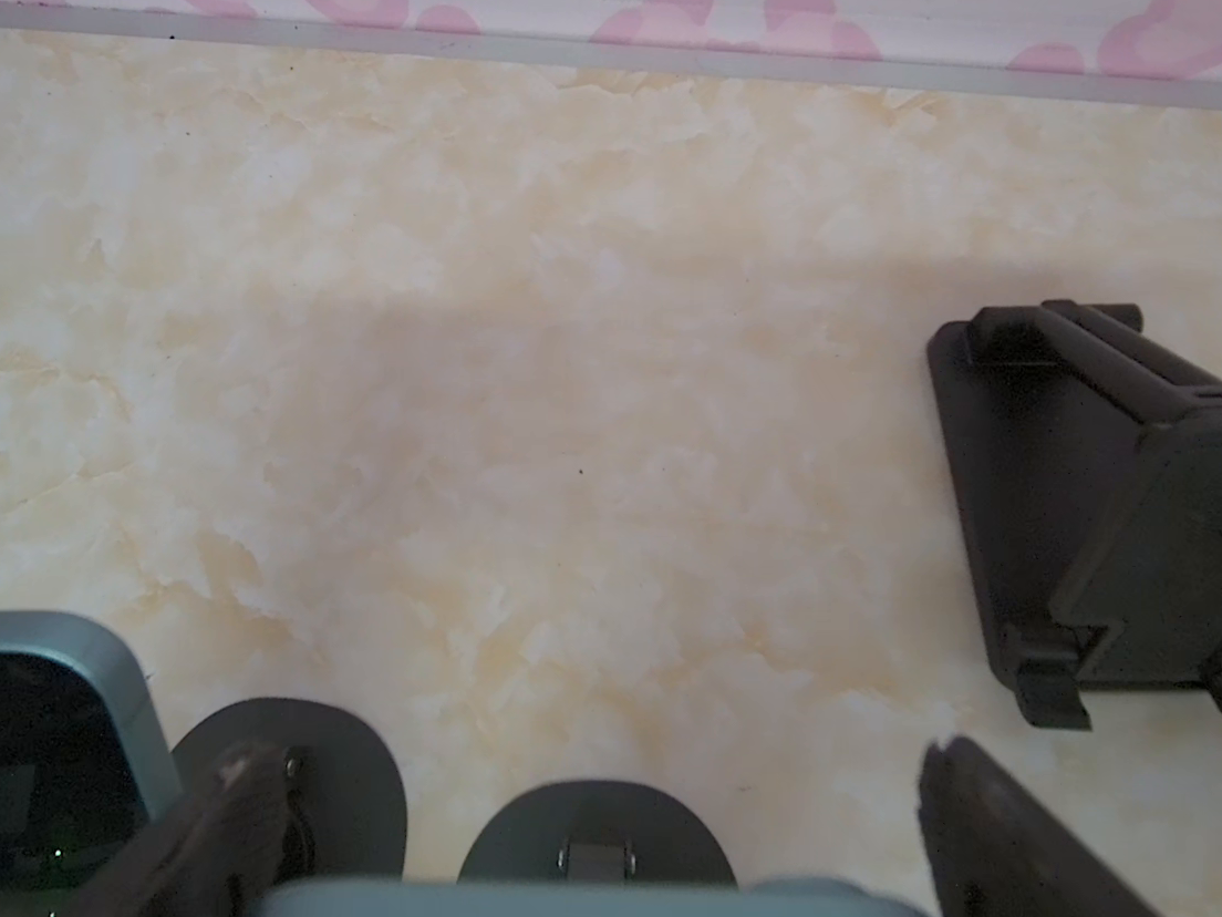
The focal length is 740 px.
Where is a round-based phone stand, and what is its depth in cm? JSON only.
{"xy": [597, 826], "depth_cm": 21.2}
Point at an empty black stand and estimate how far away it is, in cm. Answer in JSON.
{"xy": [1149, 521], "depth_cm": 16.4}
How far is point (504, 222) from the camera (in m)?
0.305
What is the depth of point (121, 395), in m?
0.281
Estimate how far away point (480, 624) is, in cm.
23.9
